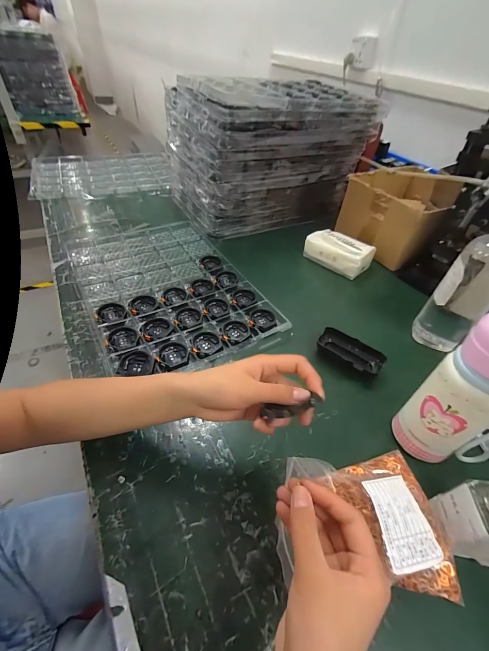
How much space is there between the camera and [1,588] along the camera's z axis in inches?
14.83

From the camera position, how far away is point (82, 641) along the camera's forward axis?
15.75 inches

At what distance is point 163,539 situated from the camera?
30.4 centimetres

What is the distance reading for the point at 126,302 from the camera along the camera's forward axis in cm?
54.7

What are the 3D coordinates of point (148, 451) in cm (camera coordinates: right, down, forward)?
(-12.1, 15.8, 36.5)

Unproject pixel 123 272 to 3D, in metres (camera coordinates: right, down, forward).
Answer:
(-0.257, -0.113, 0.617)

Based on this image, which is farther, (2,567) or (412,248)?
(412,248)

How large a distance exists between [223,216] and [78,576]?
2.416ft

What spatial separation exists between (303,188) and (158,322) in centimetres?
54.6

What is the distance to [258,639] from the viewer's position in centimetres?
26.0

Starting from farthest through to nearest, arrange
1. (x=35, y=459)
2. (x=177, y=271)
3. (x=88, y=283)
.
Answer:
(x=35, y=459), (x=177, y=271), (x=88, y=283)

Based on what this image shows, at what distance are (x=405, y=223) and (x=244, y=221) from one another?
376 mm

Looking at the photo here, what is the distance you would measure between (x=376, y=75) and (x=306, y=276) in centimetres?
94.9

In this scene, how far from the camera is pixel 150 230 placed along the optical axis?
2.380ft

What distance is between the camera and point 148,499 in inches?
12.93

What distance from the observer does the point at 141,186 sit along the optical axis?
0.914 m

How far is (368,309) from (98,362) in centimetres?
52.8

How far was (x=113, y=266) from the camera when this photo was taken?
2.060 feet

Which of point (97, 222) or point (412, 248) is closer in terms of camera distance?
point (412, 248)

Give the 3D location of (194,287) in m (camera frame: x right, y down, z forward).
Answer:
(-0.102, -0.077, 0.592)

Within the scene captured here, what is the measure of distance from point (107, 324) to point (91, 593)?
16.41 inches

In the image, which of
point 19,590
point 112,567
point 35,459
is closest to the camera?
point 112,567

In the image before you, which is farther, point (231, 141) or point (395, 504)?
point (231, 141)
